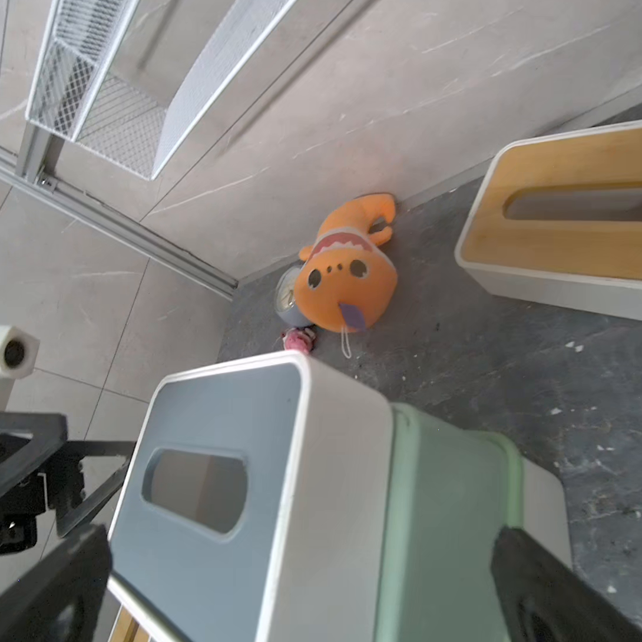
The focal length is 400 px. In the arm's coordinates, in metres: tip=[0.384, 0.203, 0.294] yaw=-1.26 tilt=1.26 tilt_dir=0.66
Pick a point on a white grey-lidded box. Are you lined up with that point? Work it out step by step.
White grey-lidded box: pixel (254, 596)
Where the gripper would land if lowered vertically: (633, 607)
Offset right in the image ≈ -0.068 m
Offset up in the image ≈ -0.005 m, after correcting for the viewing angle (in raw pixels, the point is above the landing spot)
Image right, in the arm's axes = (cos(yaw), sin(yaw)) = (cos(-1.26), sin(-1.26)) = (0.306, -0.952)
Image up, in the arm's axes = (-sin(yaw), cos(yaw)) = (0.952, 0.306)
Move = offset right * image right + offset up * image up = -0.068 * (0.306, -0.952) + (-0.005) * (0.952, 0.306) = (-0.026, 0.063) m
New position = tip + move = (0.384, 0.203) + (-0.026, 0.063) = (0.358, 0.266) m
Length of the move = sqrt((-0.026)^2 + 0.063^2) = 0.068 m
Lined up (within 0.02 m)? 0.068 >= 0.02, so no
